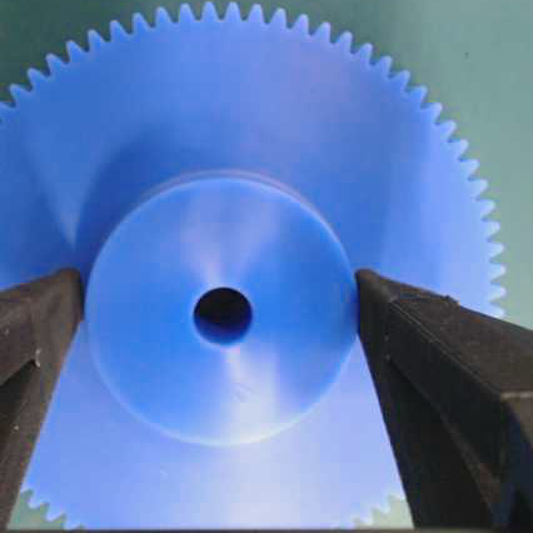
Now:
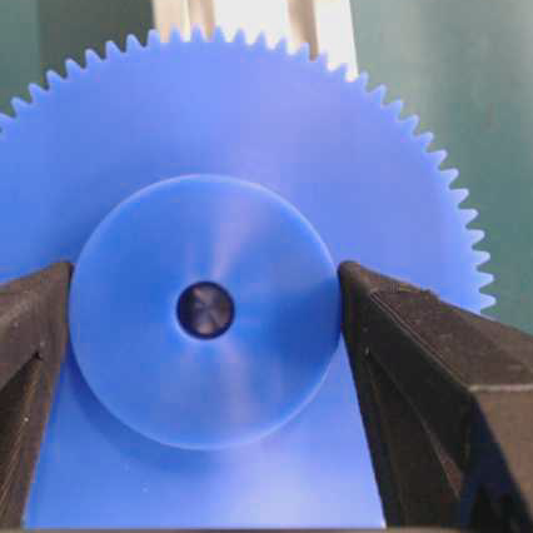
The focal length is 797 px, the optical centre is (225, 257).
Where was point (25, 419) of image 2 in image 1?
moved
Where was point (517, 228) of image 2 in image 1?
out of view
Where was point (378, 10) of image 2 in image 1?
out of view
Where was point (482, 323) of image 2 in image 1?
on the gripper
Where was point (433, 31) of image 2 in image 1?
out of view
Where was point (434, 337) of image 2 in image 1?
on the gripper
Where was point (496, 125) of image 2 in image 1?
out of view
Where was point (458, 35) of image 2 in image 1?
out of view
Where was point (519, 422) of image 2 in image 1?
on the gripper
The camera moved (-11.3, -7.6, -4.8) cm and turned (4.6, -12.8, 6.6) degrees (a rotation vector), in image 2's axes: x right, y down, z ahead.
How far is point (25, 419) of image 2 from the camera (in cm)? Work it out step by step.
Match in image 1: it moved, so can't triangulate
Depth ≈ 12.7 cm
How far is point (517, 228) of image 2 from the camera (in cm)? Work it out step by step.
Match in image 1: out of view, so can't triangulate
Depth ≈ 21.5 cm
